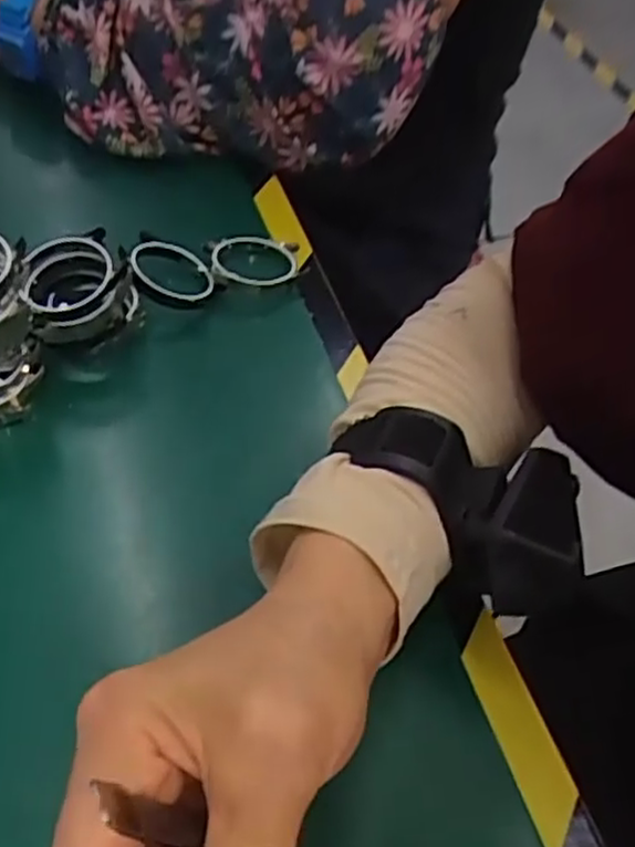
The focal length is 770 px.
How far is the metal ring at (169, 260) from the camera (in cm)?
40.4
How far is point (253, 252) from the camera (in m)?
0.413
